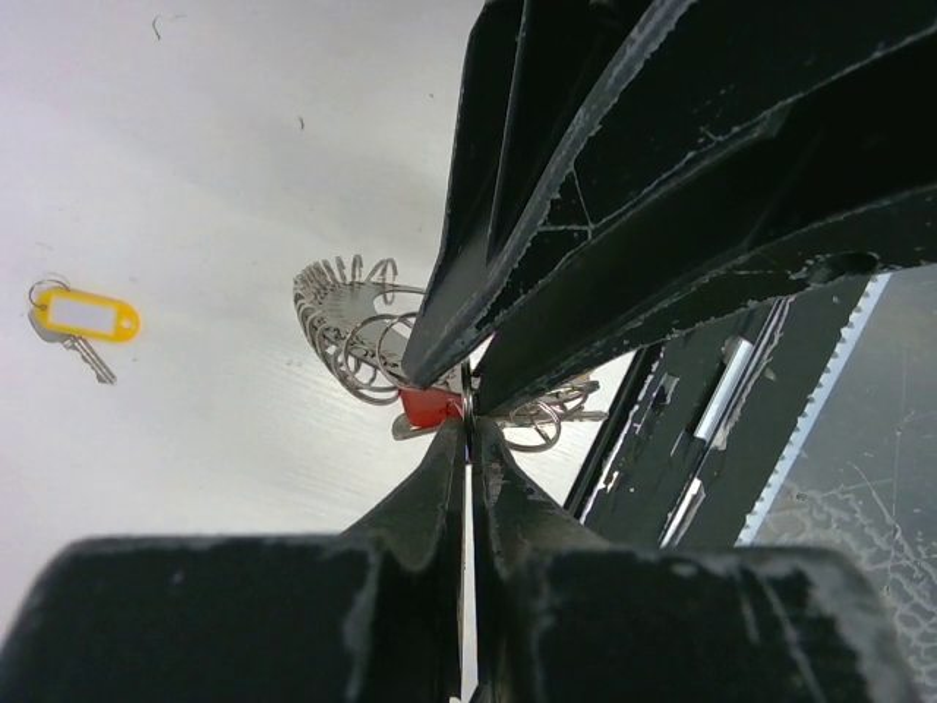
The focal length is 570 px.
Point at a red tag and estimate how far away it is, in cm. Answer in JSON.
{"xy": [431, 406], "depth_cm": 14.9}
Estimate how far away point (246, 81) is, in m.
0.285
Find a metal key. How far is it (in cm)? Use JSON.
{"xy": [73, 343], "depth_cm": 29.8}
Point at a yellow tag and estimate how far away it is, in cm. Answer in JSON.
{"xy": [66, 311], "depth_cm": 29.3}
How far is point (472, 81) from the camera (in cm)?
11.5
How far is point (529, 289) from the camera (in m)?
0.094
